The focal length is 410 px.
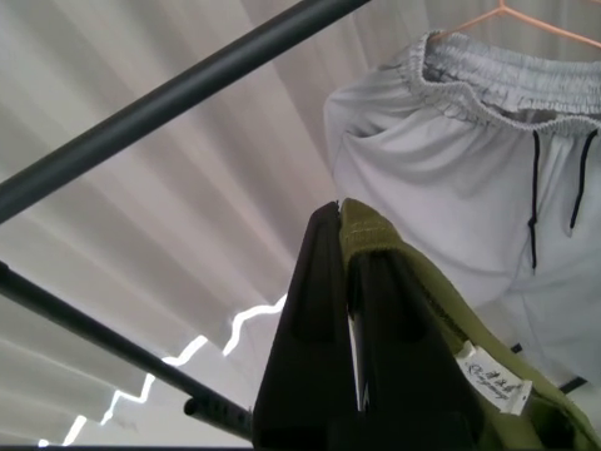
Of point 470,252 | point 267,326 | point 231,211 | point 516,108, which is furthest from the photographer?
point 267,326

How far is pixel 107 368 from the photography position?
1376 mm

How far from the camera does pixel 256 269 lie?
135.8 centimetres

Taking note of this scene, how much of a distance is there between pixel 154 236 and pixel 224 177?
10.33 inches

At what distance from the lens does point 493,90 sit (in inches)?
15.28

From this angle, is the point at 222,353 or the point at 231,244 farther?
the point at 222,353

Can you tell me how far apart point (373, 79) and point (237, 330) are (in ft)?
4.19

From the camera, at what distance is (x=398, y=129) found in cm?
44.5

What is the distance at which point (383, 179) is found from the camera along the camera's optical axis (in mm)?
541

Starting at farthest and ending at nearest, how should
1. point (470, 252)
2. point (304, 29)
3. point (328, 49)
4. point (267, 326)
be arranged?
1. point (267, 326)
2. point (328, 49)
3. point (470, 252)
4. point (304, 29)

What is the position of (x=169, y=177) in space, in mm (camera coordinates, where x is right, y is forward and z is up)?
(-332, 1033, 122)

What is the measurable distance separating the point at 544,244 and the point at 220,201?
32.61 inches

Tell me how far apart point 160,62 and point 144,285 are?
2.167ft

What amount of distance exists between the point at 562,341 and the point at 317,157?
725 mm

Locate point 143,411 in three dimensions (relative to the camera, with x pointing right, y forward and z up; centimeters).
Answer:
(-57.3, 147.4, -67.8)

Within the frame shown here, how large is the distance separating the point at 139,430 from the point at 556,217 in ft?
4.91

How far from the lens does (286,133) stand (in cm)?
106.9

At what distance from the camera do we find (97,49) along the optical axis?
79.7 centimetres

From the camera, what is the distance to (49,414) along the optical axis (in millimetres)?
1399

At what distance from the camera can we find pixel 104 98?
0.86 metres

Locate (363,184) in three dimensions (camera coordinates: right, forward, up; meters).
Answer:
(0.088, 0.567, 0.057)

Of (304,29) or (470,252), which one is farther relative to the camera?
(470,252)
